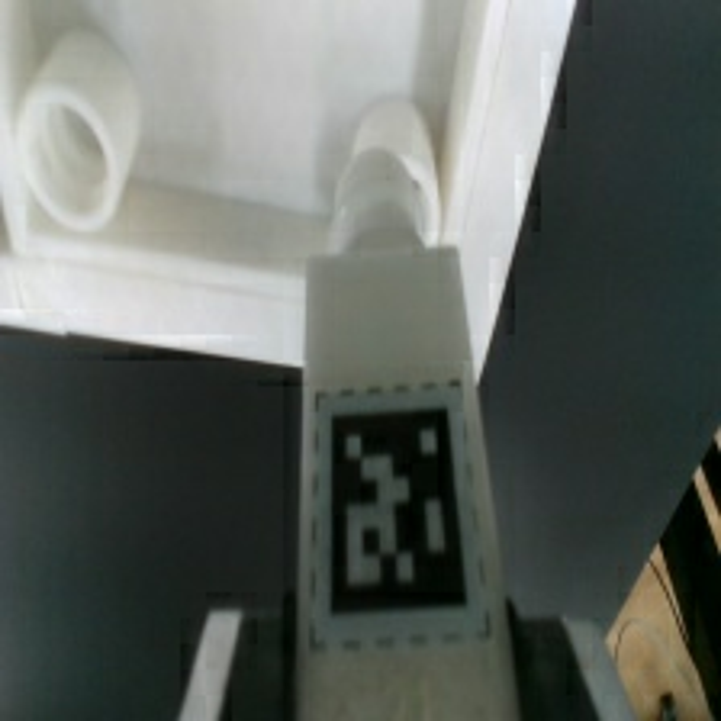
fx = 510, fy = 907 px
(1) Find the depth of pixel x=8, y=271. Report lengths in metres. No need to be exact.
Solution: 0.19 m
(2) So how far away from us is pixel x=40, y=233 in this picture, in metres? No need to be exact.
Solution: 0.19 m
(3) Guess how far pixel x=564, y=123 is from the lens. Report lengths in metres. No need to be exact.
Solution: 0.21 m
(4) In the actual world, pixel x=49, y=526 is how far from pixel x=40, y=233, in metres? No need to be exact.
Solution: 0.15 m
